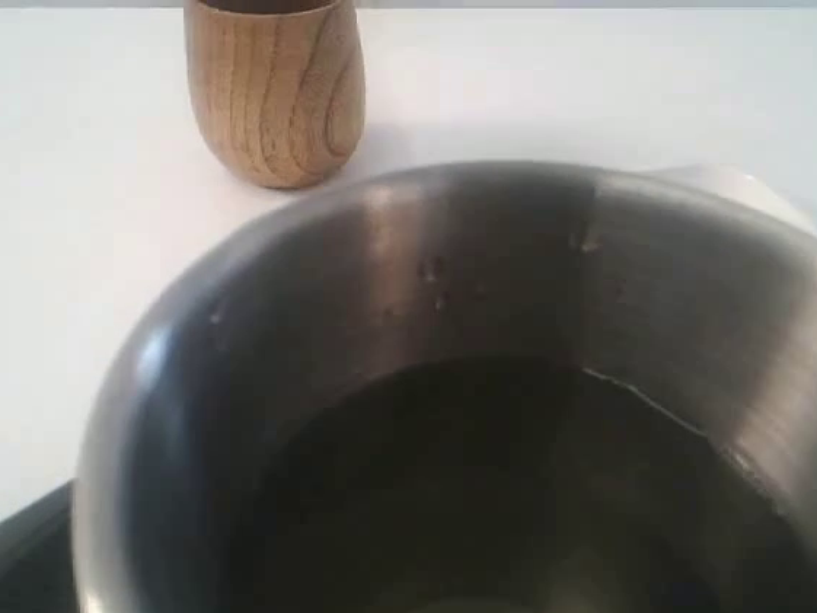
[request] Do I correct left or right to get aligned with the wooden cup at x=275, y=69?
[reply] From what I can see, left.
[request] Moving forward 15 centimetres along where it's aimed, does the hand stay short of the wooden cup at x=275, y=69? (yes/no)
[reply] Yes
